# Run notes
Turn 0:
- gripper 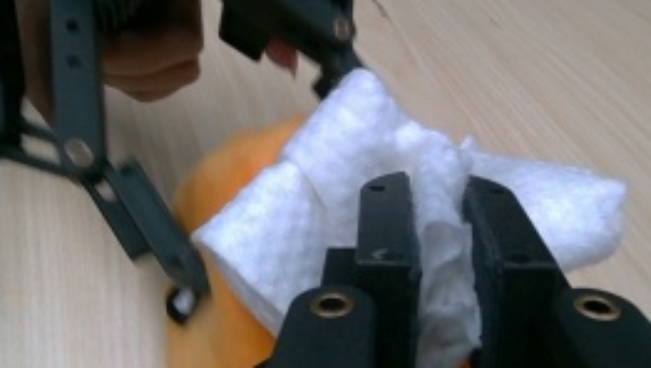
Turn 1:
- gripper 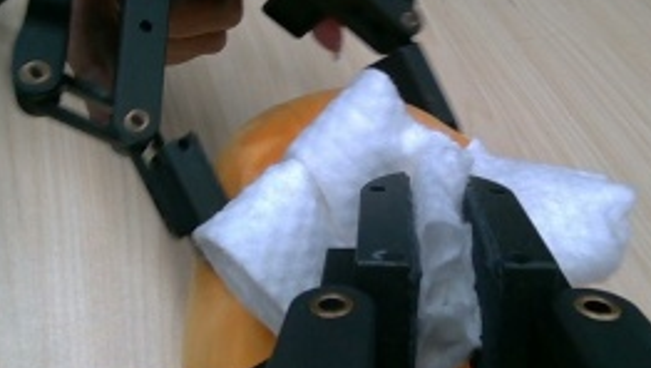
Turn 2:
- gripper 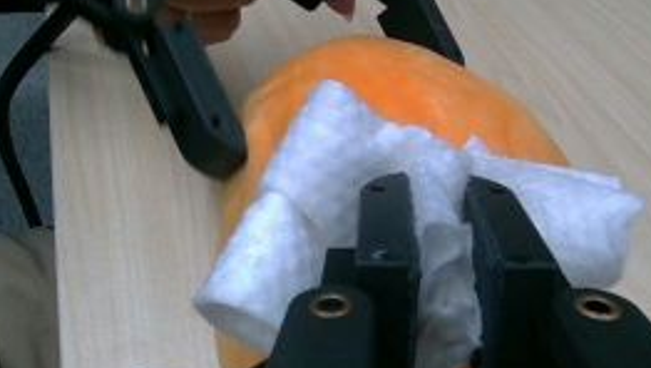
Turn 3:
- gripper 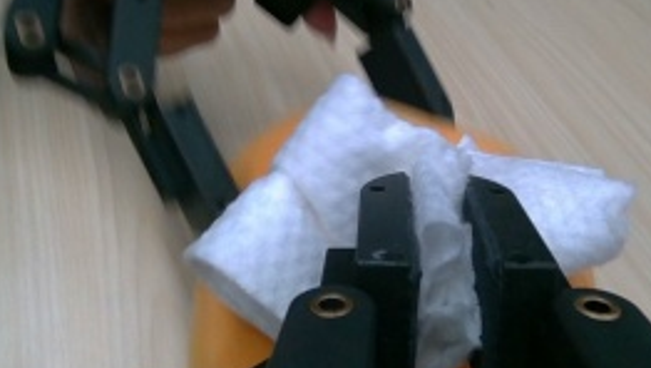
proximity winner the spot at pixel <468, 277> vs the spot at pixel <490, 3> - the spot at pixel <468, 277>
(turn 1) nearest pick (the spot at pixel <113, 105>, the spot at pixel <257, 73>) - the spot at pixel <113, 105>
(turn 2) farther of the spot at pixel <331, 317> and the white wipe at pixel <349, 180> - the white wipe at pixel <349, 180>
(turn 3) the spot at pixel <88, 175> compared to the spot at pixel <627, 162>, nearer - the spot at pixel <88, 175>
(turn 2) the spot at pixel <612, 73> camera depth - 12.6 inches
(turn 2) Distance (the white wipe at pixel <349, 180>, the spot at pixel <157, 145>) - 7.7 inches
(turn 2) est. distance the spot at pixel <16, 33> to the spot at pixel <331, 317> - 67.5 inches
